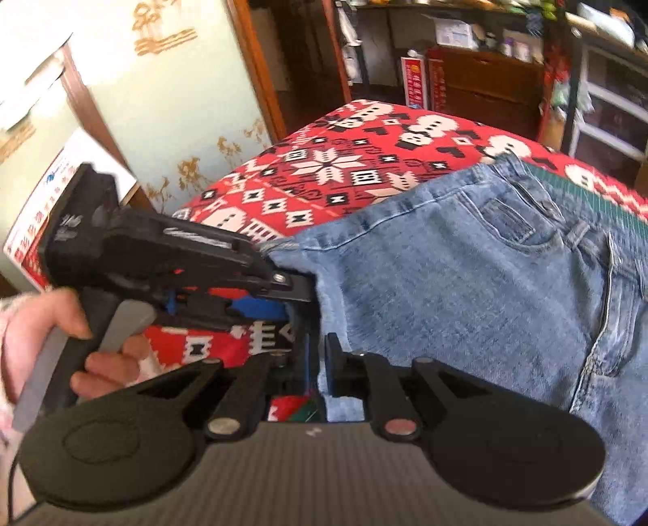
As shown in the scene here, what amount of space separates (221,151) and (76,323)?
130.8cm

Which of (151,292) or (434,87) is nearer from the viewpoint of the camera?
(151,292)

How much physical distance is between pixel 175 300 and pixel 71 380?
9.1 cm

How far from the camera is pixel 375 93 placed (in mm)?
1816

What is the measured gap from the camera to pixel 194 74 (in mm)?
1012

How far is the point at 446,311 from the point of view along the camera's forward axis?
0.208 metres

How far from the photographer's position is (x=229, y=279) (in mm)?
172

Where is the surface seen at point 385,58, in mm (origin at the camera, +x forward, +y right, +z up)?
(1638, 491, 1410)

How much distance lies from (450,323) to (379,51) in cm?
208.7

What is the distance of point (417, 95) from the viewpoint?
1443 mm

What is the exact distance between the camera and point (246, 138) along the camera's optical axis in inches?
52.26

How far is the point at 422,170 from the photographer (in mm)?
350

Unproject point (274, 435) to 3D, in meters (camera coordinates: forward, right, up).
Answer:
(0.053, -0.008, -0.034)

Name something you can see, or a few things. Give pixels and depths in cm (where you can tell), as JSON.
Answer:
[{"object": "wooden dresser", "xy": [485, 89], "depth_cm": 104.1}, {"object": "white printed box", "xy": [49, 202]}]

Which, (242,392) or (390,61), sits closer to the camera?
(242,392)

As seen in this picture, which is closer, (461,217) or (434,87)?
(461,217)

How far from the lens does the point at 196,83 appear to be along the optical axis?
40.85 inches

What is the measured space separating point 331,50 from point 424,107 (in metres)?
0.629
